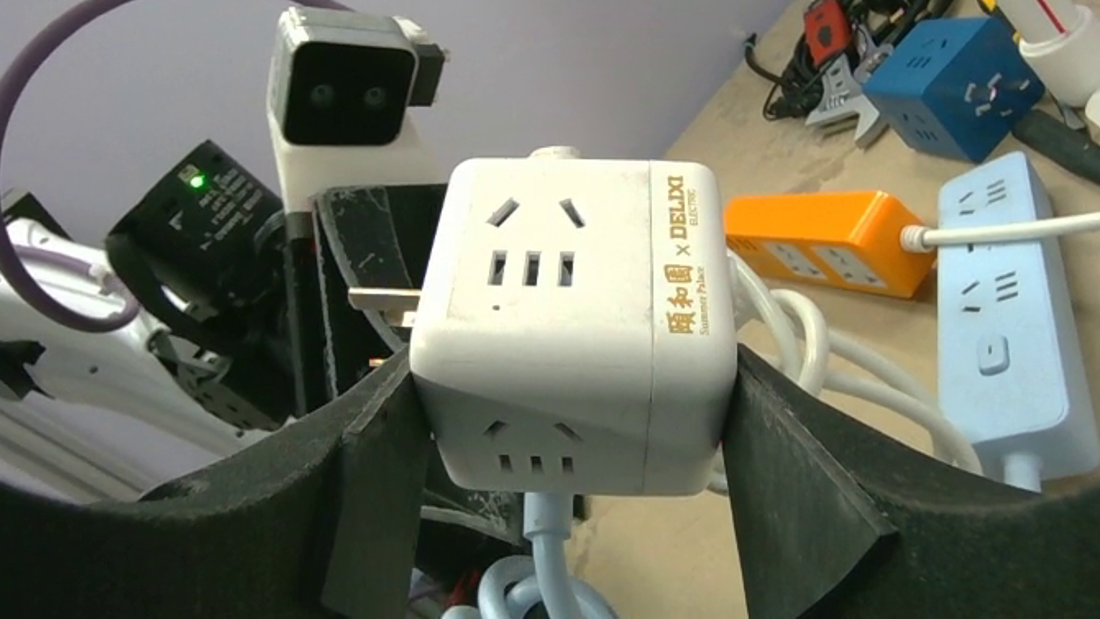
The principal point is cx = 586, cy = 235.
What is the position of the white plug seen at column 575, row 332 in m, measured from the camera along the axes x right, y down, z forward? (-0.002, 0.016, 0.120)
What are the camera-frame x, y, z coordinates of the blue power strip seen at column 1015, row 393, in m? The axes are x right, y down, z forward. (0.158, 0.058, 0.260)
